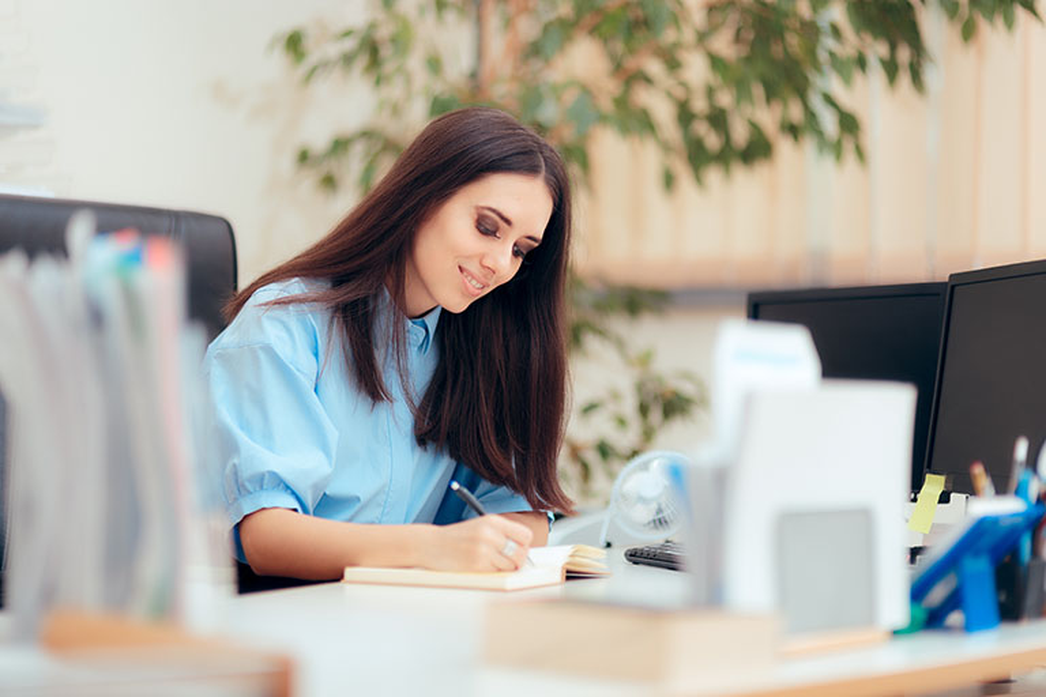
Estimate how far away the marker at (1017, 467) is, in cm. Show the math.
Edges: (1020, 435), (1013, 492)
Physical size across the line of sight ≈ 6.7 cm
Apparent size = √((1020 − 1013)² + (492 − 435)²) = 57 px
Focal length ≈ 2380 px
Depth = focal length × physical size / apparent size = 2380 × 6.7 / 57 = 279.8 cm
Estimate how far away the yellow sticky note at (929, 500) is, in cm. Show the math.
Edges: (936, 474), (916, 532)
Physical size across the line of sight ≈ 8.5 cm
Apparent size = √((936 − 916)² + (532 − 474)²) = 61 px
Depth = focal length × physical size / apparent size = 2380 × 8.5 / 61 = 331.6 cm
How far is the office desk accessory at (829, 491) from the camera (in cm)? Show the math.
Edges: (823, 382), (823, 631)
Physical size across the line of sight ≈ 26.6 cm
Apparent size = 631 − 382 = 249 px
Depth = focal length × physical size / apparent size = 2380 × 26.6 / 249 = 254.2 cm
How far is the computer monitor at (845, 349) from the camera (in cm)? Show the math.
Edges: (913, 282), (913, 491)
Physical size across the line of sight ≈ 30.8 cm
Apparent size = 491 − 282 = 209 px
Depth = focal length × physical size / apparent size = 2380 × 30.8 / 209 = 350.7 cm
